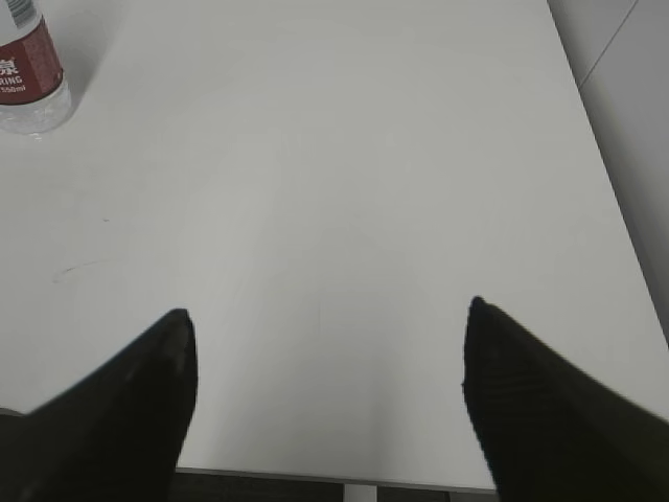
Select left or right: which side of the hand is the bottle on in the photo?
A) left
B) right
A) left
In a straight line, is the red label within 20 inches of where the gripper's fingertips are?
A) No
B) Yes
B) Yes
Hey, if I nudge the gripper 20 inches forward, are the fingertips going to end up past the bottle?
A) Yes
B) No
A) Yes
